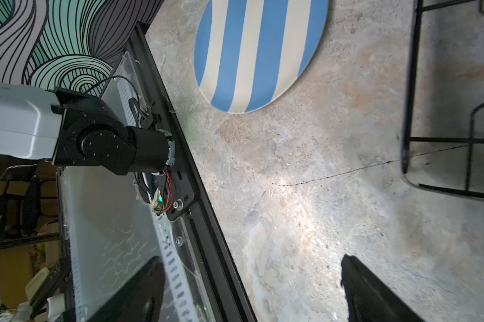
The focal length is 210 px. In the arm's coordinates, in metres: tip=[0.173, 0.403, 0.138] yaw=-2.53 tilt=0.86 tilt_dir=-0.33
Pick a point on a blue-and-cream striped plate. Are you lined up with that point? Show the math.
Blue-and-cream striped plate: pixel (262, 20)
Going straight down, the gripper lands at: (327, 229)
Gap right in the picture ≈ -0.062 m
Gap up in the picture ≈ 0.233 m
Picture right, in the arm's axes = (cos(yaw), sin(yaw)) = (cos(-2.53), sin(-2.53)) = (-0.819, -0.574)
Picture up, in the arm's axes = (-sin(yaw), cos(yaw)) = (0.574, -0.819)
Move = gap right × picture right + gap up × picture up = -0.062 × (-0.819, -0.574) + 0.233 × (0.574, -0.819) = (0.185, -0.155) m
Target = tip + move = (0.173, 0.403) + (0.185, -0.155) = (0.358, 0.248) m
Distance to move = √(0.185² + (-0.155)²) = 0.241 m
Lined up (within 0.02 m)? 0.241 ≥ 0.02, so no
